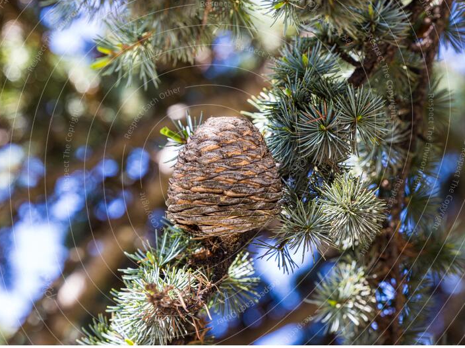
The actual distance between the cedar cone at pixel (224,180) and pixel (347,126) is close to 0.09m.
From the viewpoint of this photo, the cedar cone at pixel (224,180) is 0.40m away.
The nearer to the camera, of pixel (396,0) and pixel (357,118), is pixel (357,118).
Of pixel (347,126) and pixel (432,6), the one nearer the lens is pixel (347,126).
The real-world distance between pixel (396,0) and pixel (432,6) is approximately 0.03m.
